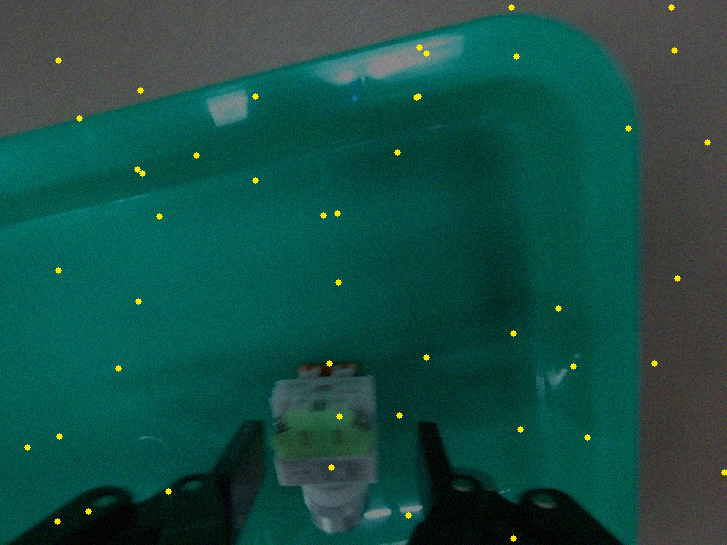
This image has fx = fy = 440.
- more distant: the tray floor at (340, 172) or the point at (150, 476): the point at (150, 476)
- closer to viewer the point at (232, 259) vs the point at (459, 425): the point at (232, 259)
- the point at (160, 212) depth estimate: 0.152 meters
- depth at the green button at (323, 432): 0.154 meters
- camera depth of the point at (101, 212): 0.153 meters
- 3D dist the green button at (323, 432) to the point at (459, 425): 0.065 meters
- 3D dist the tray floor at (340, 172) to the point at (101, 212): 0.085 meters
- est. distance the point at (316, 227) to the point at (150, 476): 0.143 meters
